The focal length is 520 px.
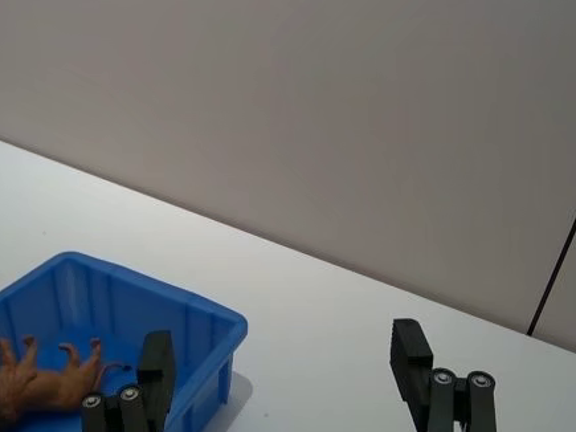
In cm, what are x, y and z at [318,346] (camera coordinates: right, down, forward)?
(2.7, 11.6, 46.8)

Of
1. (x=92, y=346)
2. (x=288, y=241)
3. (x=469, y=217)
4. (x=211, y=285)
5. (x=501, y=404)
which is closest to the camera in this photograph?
(x=92, y=346)

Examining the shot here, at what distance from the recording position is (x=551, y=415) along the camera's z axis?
42.6cm

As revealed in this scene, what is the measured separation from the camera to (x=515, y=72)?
0.431m

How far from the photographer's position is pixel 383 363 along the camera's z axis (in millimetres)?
456

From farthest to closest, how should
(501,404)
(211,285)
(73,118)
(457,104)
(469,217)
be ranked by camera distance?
1. (73,118)
2. (211,285)
3. (469,217)
4. (457,104)
5. (501,404)

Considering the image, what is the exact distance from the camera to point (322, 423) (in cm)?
39.5

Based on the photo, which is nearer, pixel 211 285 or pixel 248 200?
pixel 211 285

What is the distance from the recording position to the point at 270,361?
17.54 inches

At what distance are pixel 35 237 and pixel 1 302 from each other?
21.6cm

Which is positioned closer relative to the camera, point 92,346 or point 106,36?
point 92,346

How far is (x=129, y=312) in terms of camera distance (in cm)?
42.3

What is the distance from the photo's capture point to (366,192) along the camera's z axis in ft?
1.764

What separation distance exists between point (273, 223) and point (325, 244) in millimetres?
67

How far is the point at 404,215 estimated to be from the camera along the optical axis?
52.8 centimetres

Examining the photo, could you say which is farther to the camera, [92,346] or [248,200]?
[248,200]

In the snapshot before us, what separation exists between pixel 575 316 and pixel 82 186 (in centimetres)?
58.7

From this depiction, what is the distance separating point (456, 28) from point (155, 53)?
0.331 metres

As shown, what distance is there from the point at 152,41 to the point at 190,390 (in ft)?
1.357

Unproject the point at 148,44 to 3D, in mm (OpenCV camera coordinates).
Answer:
(-160, -197, 588)

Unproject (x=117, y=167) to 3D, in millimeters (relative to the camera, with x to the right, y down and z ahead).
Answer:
(-231, -65, 694)

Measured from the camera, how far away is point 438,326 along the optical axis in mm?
510

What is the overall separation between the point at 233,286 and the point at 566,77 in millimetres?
349
